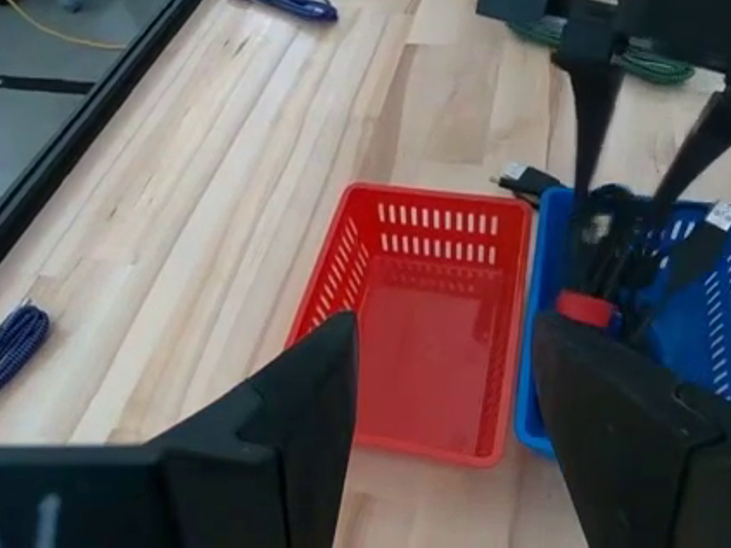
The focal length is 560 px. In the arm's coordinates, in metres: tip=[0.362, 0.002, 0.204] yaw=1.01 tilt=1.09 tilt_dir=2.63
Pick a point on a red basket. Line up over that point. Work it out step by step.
Red basket: at (420, 315)
Where the gripper would land: below the image
Offset right in the image ~ -0.015 m
Offset up in the image ~ 0.141 m
Image right, in the arm's axes = (cos(yaw), sin(yaw)) = (cos(1.01), sin(1.01)) = (0.532, 0.847)
Image up, in the arm's axes = (-sin(yaw), cos(yaw)) = (-0.847, 0.532)
Move = offset right * image right + offset up * image up = -0.015 * (0.532, 0.847) + 0.141 * (-0.847, 0.532) = (-0.127, 0.062) m
Target = tip + move = (0.362, 0.002) + (-0.127, 0.062) = (0.235, 0.064) m
Distance to move = sqrt((-0.127)**2 + 0.062**2) = 0.141 m
Lined up to begin with (within 0.02 m)? 0.141 >= 0.02, so no
